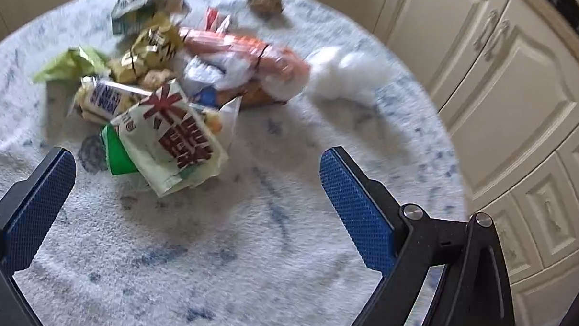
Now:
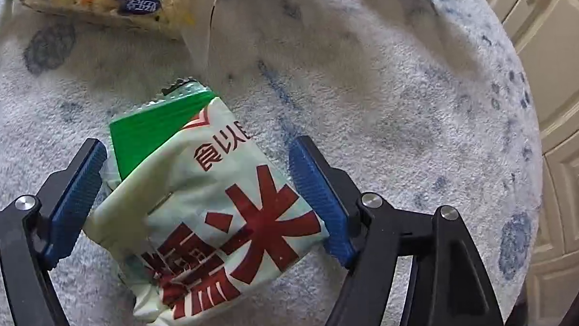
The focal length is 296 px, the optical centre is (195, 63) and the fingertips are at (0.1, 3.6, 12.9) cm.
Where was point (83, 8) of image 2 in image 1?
[136, 136]
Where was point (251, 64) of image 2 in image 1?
[248, 168]
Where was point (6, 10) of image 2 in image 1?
[49, 111]
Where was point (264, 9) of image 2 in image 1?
[256, 128]
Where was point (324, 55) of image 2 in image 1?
[296, 159]
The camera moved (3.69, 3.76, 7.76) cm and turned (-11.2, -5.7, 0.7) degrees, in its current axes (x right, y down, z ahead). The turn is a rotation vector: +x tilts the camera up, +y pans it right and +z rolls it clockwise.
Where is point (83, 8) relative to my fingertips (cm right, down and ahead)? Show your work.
In image 1: (136, 136)
Lens distortion: small
Without the rotation = (136, 136) rotated by (11.2, 5.7, -0.7) degrees = (168, 77)
Shift in x = 168 − 83 = 85 px
Pixels from centre = 168 − 195 = -27 px
Depth = (focal length × move right − pixels from centre × move ahead) ÷ shift = (296 × 3.69 − (-27) × 7.76) ÷ 85 = (1092.24 − (-209.52)) ÷ 85 = 1301.76 ÷ 85 = 15.3 cm
Right of the camera ≈ -6.2 cm
Down from the camera ≈ -3.0 cm
From the fingertips = (right, down, depth) − fingertips = (-6.2, -3.0, 15.3) − (0.1, 3.6, 12.9) = (-6.3, -6.6, 2.4) cm
If I closed now, would that point be between the fingertips? no
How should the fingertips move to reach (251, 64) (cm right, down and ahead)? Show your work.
In image 1: (248, 168)
Lens distortion: too large to triangulate
Depth ≈ 14.6 cm
Right of the camera = (x − centre x) × depth ÷ focal length = (251 − 195) × 14.6 ÷ 296 = 2.8 cm
Down from the camera = (y − centre y) × depth ÷ focal length = (64 − 63) × 14.6 ÷ 296 = 0.0 cm
From the fingertips = (right, down, depth) − fingertips = (2.8, 0.0, 14.6) − (0.1, 3.6, 12.9) = (2.7, -3.6, 1.7) cm
If I closed now, would that point be between the fingertips? no
